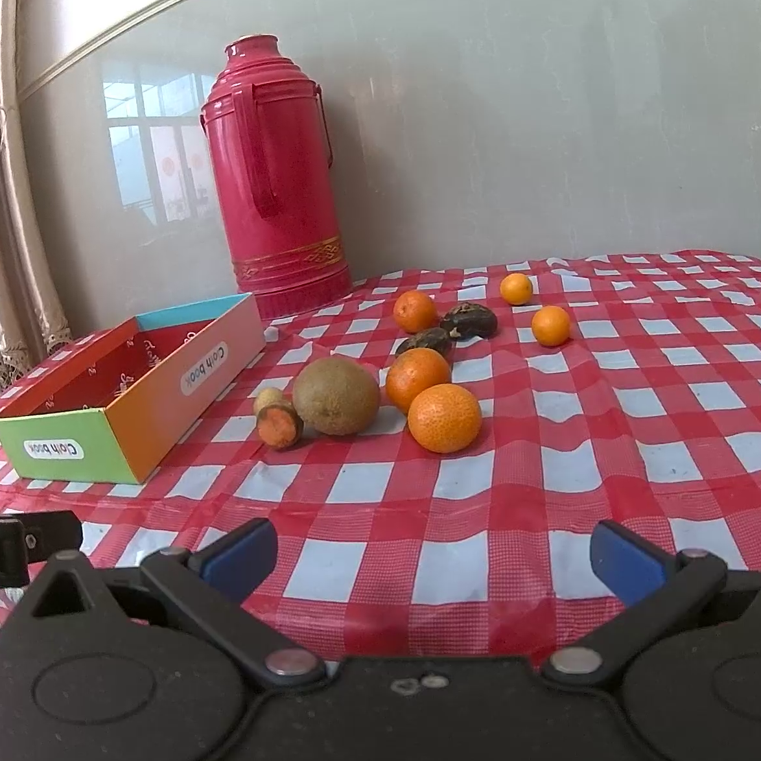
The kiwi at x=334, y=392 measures 53 mm across.
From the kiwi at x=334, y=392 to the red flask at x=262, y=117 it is 376 mm.
